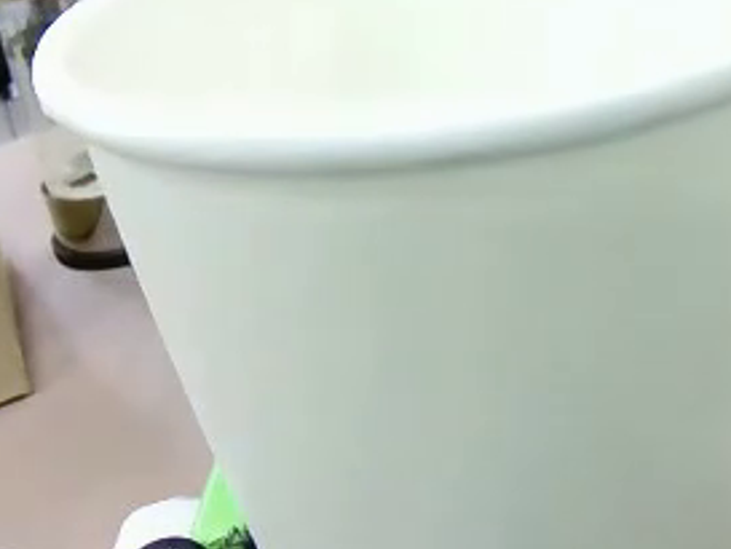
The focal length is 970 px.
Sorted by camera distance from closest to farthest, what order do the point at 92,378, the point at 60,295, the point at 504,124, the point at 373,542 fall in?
the point at 504,124
the point at 373,542
the point at 92,378
the point at 60,295

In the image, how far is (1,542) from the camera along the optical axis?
34.1 cm

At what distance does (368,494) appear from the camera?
0.271 ft

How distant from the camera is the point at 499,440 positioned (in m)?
0.076

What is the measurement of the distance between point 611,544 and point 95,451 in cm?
33.1

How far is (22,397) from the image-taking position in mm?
431

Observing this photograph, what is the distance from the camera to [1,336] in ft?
1.367

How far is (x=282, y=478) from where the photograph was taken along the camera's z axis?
0.088 metres

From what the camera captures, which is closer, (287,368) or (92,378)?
(287,368)

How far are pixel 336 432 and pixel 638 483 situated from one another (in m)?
0.026

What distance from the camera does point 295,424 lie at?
0.081 meters

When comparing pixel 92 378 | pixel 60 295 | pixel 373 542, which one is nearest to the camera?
pixel 373 542

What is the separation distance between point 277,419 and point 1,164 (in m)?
0.720

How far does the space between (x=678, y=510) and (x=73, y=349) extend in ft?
1.355

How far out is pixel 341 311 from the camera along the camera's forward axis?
7.0 cm

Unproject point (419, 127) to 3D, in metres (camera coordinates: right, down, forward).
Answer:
(0.003, -0.009, 0.060)

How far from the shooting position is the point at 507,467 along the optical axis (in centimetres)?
7.7

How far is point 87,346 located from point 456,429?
0.411 metres

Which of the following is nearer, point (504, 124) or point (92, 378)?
point (504, 124)

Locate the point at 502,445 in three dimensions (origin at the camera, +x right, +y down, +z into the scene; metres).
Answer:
(0.010, 0.014, 0.076)

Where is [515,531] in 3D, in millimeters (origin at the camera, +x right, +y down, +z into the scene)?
(12, 22, 82)
